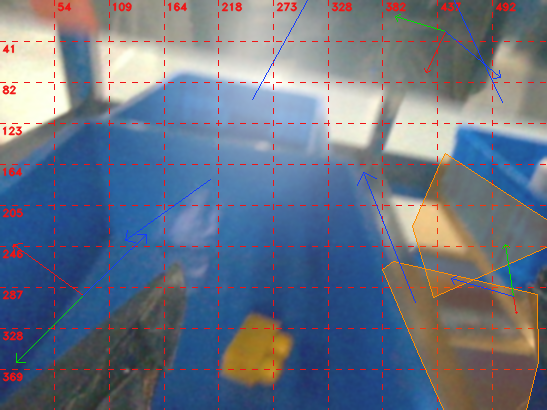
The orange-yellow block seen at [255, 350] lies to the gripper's left.
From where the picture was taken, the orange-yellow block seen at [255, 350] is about 433mm away.
